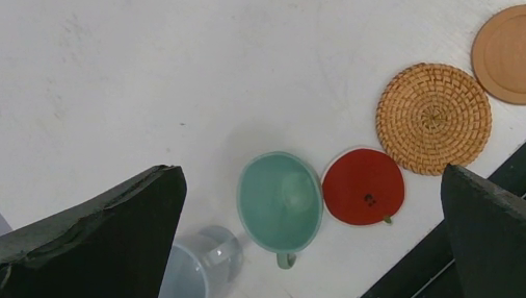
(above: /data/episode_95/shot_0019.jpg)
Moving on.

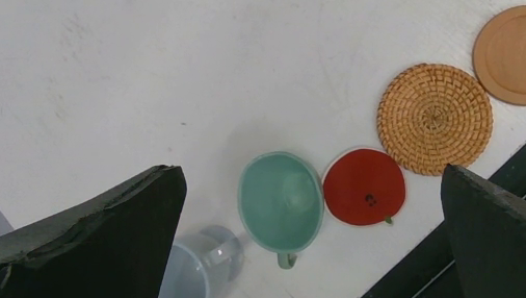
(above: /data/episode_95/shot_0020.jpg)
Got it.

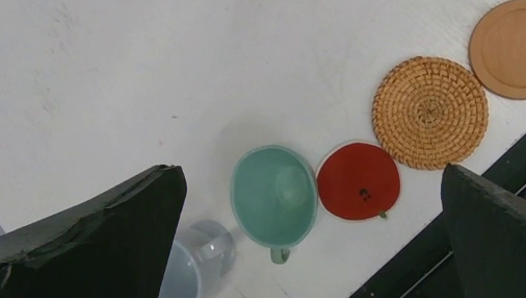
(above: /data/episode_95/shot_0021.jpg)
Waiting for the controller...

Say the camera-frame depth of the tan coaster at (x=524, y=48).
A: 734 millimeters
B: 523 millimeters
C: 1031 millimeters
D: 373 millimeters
D
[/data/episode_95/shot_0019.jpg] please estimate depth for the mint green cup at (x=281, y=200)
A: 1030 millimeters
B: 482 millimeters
B
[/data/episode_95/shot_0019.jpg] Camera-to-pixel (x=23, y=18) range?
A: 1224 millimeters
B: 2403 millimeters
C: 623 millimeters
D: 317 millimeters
C
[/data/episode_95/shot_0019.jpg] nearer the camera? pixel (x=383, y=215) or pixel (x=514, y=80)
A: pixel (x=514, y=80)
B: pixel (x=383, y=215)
A
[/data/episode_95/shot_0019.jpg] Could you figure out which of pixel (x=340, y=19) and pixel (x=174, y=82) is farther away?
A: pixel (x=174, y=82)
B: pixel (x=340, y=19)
A
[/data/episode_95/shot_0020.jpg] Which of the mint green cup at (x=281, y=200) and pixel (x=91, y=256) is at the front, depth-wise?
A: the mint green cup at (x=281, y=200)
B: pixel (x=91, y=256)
B
